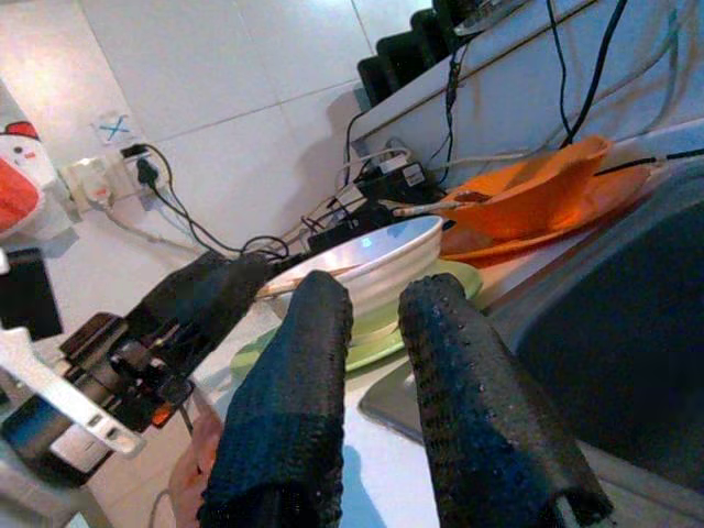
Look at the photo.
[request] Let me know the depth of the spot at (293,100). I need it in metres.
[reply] 0.931 m
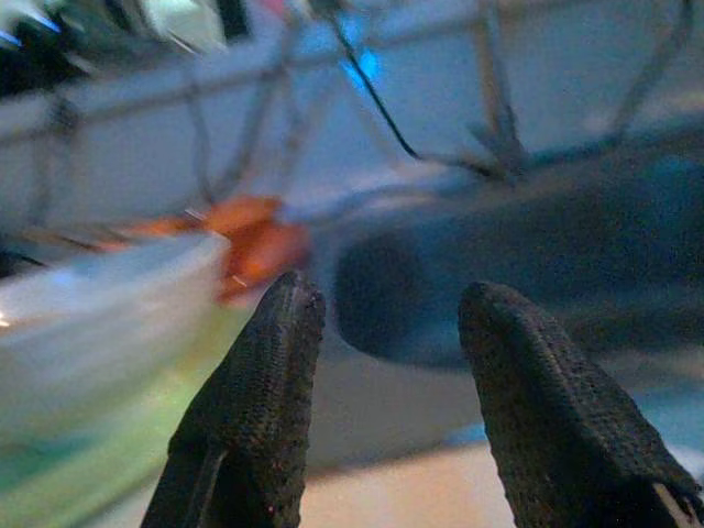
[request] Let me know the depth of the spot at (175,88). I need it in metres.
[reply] 0.528 m
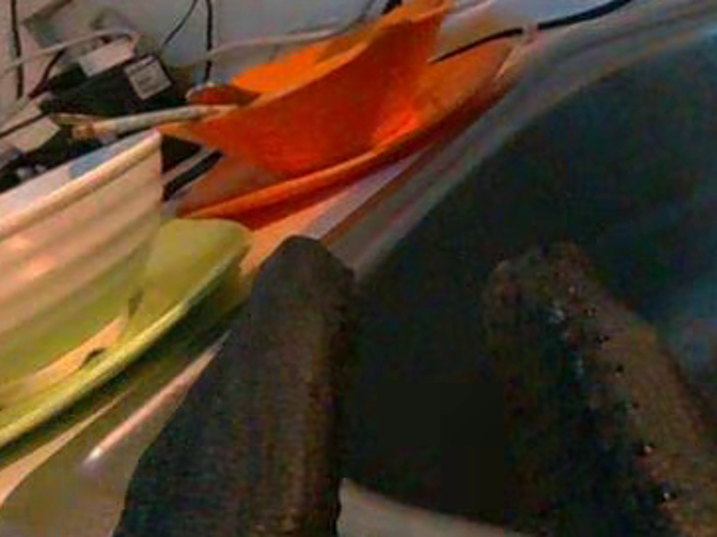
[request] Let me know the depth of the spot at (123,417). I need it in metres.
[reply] 0.250 m
